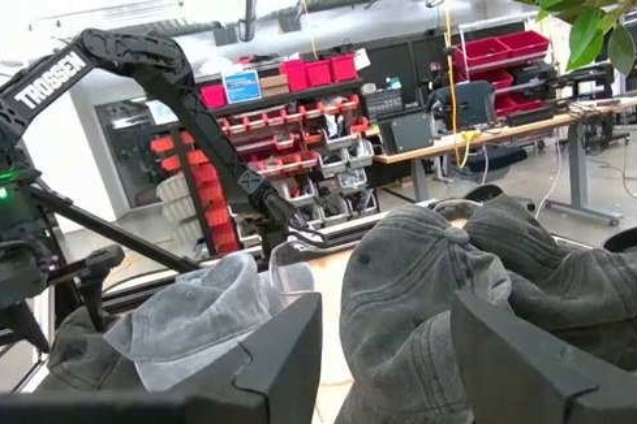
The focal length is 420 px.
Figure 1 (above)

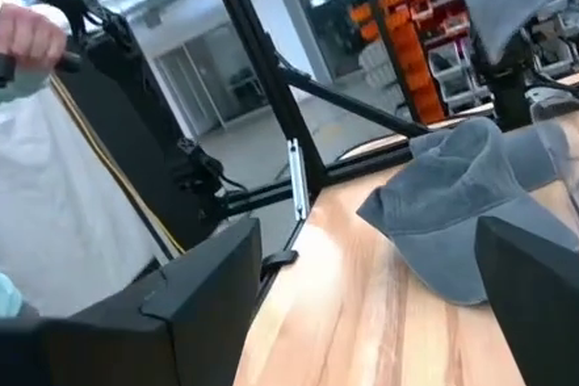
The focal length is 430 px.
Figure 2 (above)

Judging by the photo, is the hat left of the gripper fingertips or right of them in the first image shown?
left
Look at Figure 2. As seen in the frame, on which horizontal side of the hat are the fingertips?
left
